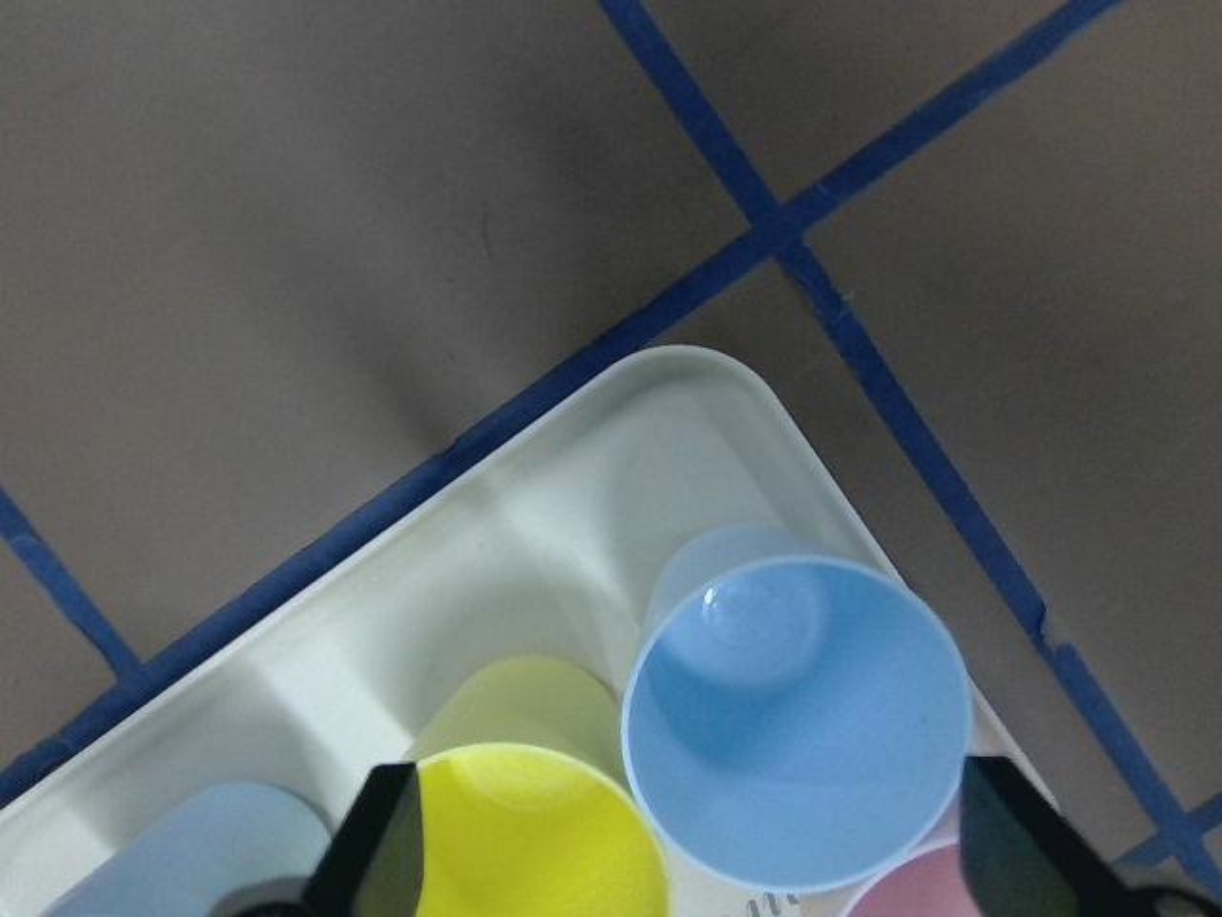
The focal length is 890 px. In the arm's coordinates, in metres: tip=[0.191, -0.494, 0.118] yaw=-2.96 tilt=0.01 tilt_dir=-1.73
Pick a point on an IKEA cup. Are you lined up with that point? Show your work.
IKEA cup: pixel (795, 725)
Spot straight below the gripper: (657, 611)
Gap right in the image ≈ 0.038 m
Gap up in the image ≈ -0.027 m
Image right, in the arm's axes = (cos(yaw), sin(yaw)) = (cos(-2.96), sin(-2.96)) = (-0.984, -0.181)
Image up, in the arm's axes = (-sin(yaw), cos(yaw)) = (0.181, -0.984)
Move = gap right × image right + gap up × image up = 0.038 × (-0.984, -0.181) + (-0.027) × (0.181, -0.984) = (-0.042, 0.020) m
Target = tip + move = (0.191, -0.494) + (-0.042, 0.020) = (0.149, -0.474) m
Distance to move = √((-0.042)² + 0.020²) = 0.047 m
Lined up (within 0.02 m)? 0.047 ≥ 0.02, so no
